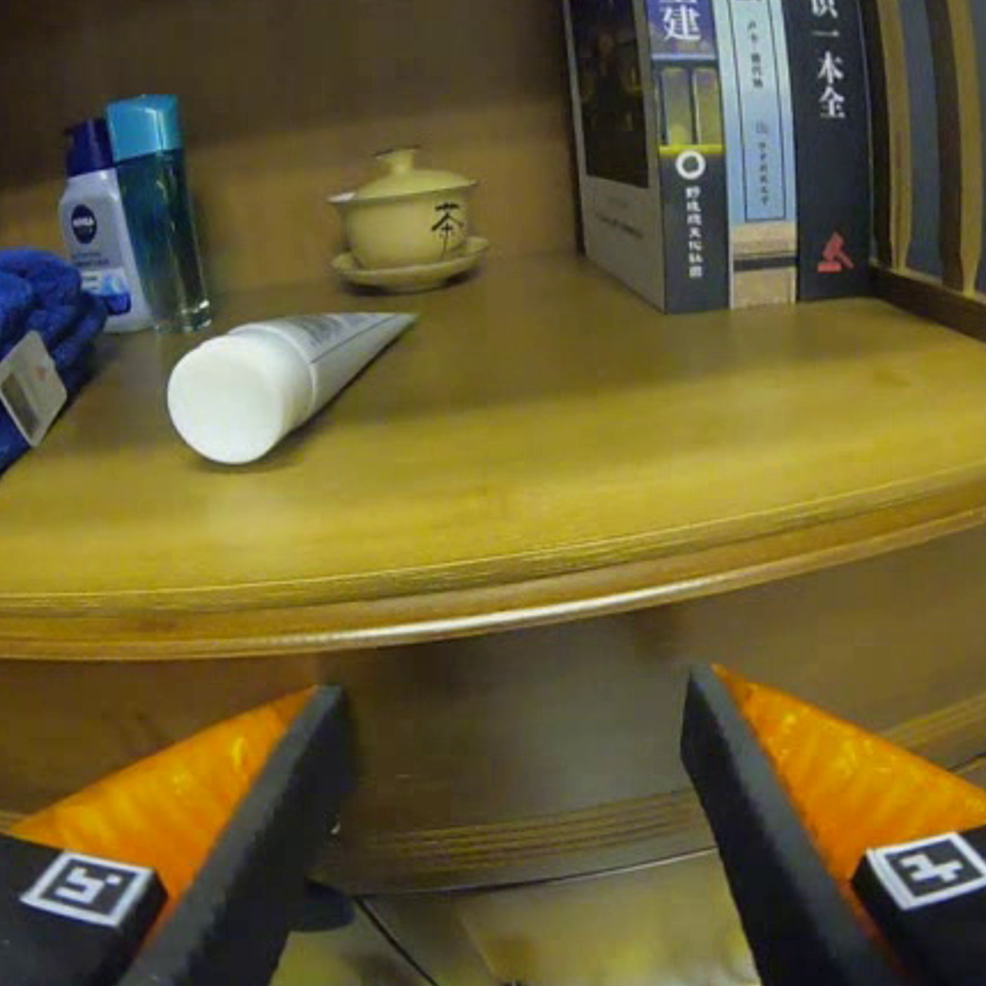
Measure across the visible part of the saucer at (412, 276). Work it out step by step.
Physical span ≈ 7.3 cm
Edges: (340, 275), (477, 261)
Apparent span = √((477 − 340)² + (275 − 261)²) = 138 px
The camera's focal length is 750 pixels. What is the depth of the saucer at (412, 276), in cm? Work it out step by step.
Distance from the camera = focal length × physical span / apparent span = 750 × 7.3 / 138 = 39.7 cm
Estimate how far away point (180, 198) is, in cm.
34.7
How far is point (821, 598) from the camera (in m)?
0.151
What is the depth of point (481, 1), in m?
0.413
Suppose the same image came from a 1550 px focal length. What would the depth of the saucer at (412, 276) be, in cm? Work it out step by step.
Distance from the camera = focal length × physical span / apparent span = 1550 × 7.3 / 138 = 82.0 cm
